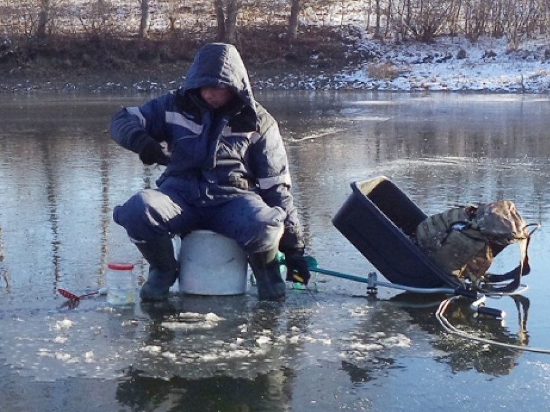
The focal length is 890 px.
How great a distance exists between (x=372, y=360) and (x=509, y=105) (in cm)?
1624

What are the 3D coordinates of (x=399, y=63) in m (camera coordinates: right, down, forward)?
(4.31, -4.95, 30.81)

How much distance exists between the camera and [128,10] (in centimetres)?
3661

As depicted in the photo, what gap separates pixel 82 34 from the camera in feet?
103

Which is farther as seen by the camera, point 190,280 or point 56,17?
point 56,17

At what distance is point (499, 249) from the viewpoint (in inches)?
190

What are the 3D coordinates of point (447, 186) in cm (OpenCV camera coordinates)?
(156, -18, 811)

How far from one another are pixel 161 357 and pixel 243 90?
1521 millimetres

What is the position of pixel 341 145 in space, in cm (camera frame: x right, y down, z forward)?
(86, -79, 1151)

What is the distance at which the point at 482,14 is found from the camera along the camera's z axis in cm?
3363

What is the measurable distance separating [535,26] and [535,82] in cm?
868

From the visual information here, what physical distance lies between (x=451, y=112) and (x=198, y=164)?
1330 centimetres

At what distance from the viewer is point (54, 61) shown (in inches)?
1171

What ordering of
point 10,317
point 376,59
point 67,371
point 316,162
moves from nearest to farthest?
point 67,371
point 10,317
point 316,162
point 376,59

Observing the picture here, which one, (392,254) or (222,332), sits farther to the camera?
(392,254)

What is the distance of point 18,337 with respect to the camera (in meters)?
3.90

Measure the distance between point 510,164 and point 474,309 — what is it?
18.8 ft

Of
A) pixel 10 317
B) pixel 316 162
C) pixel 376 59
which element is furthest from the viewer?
pixel 376 59

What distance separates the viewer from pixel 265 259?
177 inches

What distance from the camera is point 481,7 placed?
3371 centimetres

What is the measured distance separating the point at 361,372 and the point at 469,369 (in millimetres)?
445

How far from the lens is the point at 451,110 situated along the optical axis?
17.8m

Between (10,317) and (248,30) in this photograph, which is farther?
(248,30)
